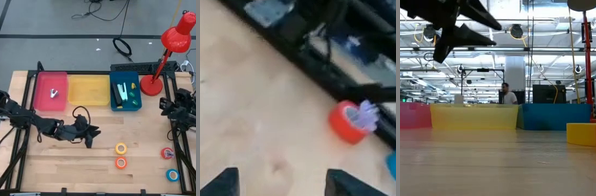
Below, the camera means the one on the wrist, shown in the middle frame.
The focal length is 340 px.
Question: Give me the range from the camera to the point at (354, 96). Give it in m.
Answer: About 0.555 meters

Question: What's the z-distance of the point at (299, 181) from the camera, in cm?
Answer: About 37.7 centimeters

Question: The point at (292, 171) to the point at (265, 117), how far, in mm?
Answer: About 76 millimeters

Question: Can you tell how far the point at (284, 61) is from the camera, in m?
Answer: About 0.550 meters

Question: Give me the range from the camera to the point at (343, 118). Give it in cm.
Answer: About 49.1 centimeters

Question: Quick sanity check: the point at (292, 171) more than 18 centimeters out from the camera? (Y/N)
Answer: Y

